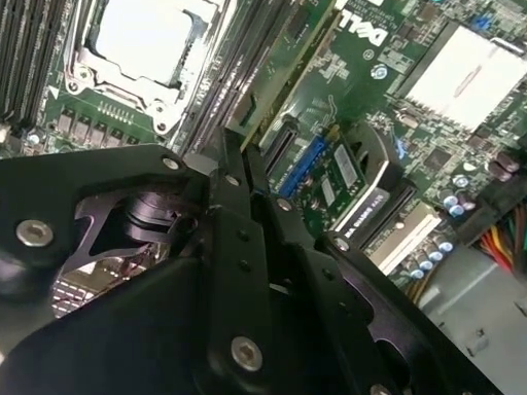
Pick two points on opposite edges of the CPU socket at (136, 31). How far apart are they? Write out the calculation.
Real span ≈ 7.7 cm
Endpoints: (73, 17), (216, 50)
Span in the image = √((216 - 73)² + (50 - 17)²) = 147 px
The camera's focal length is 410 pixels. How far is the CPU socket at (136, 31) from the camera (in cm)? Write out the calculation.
Depth = focal length · real span / span in the image = 410 · 7.7 / 147 = 21.5 cm
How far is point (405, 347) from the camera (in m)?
0.099
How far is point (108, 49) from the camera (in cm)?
21.7
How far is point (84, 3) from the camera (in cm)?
20.9
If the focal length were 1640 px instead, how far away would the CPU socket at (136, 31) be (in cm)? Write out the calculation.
Depth = focal length · real span / span in the image = 1640 · 7.7 / 147 = 85.9 cm
